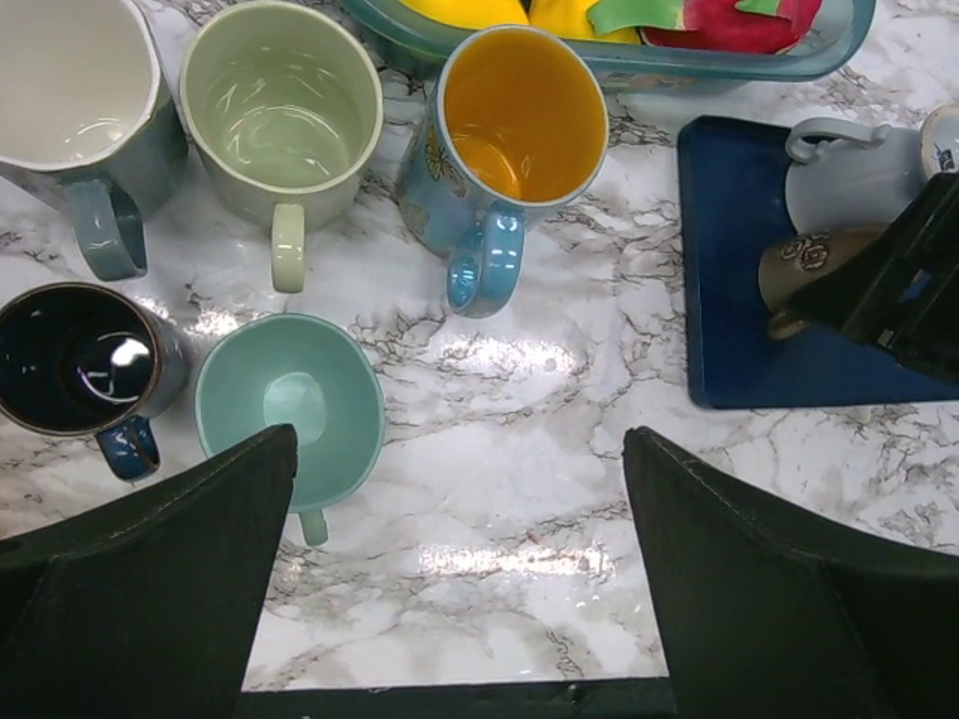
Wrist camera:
Relative to my fingers, the mint-green mug at (294, 370) is on my left.
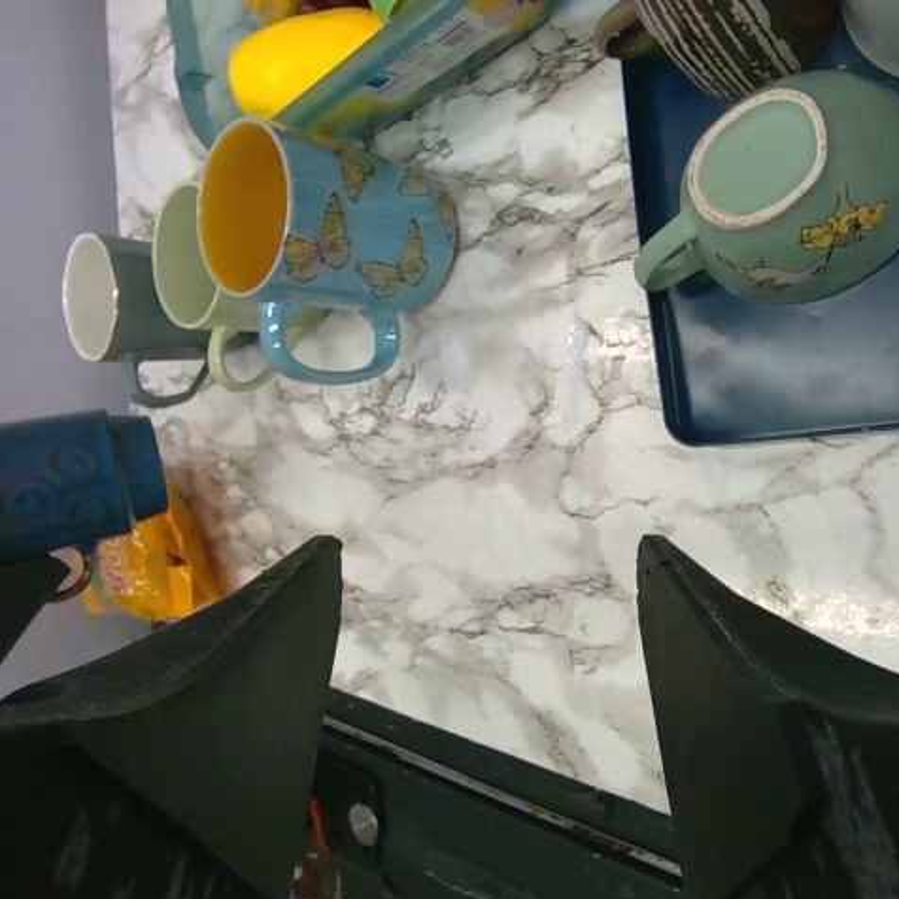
Relative to my fingers, the pale green mug at (180, 284) is on my left.
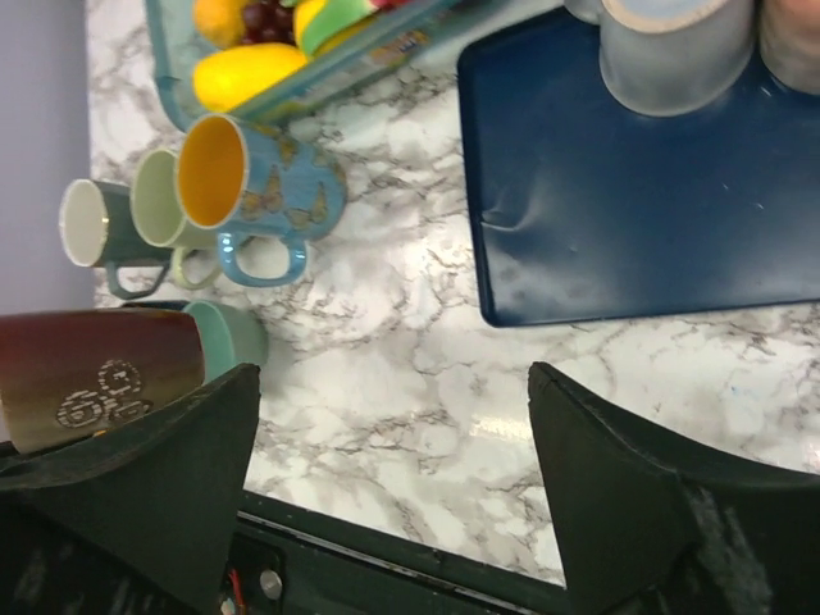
Relative to my fingers, the light blue mug at (249, 182) is on my left.
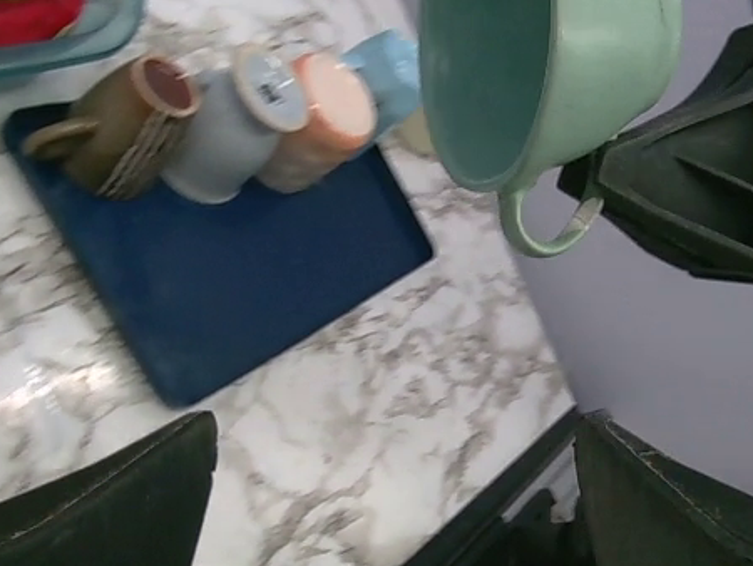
Relative to my fingers, the navy tray at (210, 292) is on my left.
